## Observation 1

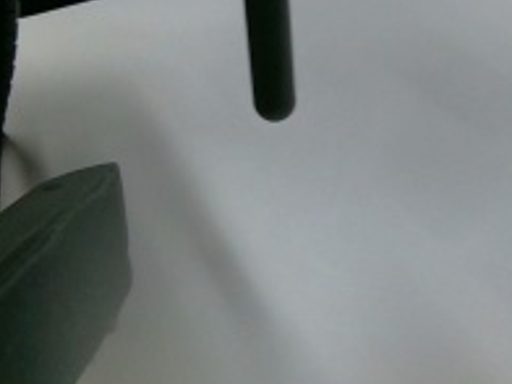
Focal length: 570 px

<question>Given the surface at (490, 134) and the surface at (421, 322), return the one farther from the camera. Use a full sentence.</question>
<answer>Of the pair the surface at (490, 134) and the surface at (421, 322), the one farther out is the surface at (490, 134).</answer>
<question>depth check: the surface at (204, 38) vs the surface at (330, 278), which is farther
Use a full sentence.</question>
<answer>Between the surface at (204, 38) and the surface at (330, 278), the one lying at greater depth is the surface at (204, 38).</answer>
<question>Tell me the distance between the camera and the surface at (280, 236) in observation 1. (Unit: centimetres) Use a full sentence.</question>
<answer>From where the picture was taken, the surface at (280, 236) in observation 1 is about 24.0 cm away.</answer>
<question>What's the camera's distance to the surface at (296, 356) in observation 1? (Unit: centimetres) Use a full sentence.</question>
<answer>The surface at (296, 356) in observation 1 appears at a camera distance of 19.7 cm.</answer>
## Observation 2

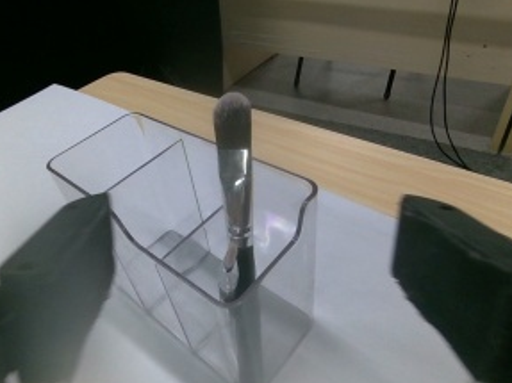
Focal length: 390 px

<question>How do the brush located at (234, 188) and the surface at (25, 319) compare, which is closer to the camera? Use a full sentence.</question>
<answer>From the camera's viewpoint, the closer of the brush located at (234, 188) and the surface at (25, 319) is the surface at (25, 319).</answer>
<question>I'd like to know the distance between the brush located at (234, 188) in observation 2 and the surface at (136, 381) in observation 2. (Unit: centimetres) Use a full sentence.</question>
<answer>The actual distance between the brush located at (234, 188) in observation 2 and the surface at (136, 381) in observation 2 is close to 12.1 cm.</answer>
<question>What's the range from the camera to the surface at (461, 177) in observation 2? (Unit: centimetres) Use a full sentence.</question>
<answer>Judging by eye, the surface at (461, 177) in observation 2 is 33.2 cm from the camera.</answer>
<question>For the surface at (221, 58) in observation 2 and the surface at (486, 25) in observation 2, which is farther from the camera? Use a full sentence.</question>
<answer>From the camera's viewpoint, the farther of the surface at (221, 58) in observation 2 and the surface at (486, 25) in observation 2 is the surface at (221, 58) in observation 2.</answer>
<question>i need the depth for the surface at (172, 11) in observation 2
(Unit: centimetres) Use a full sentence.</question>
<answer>The surface at (172, 11) in observation 2 sits 107.3 cm from the camera.</answer>
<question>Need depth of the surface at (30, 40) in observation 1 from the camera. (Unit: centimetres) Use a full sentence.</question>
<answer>Looking through the camera, the surface at (30, 40) in observation 1 is about 46.5 cm away.</answer>
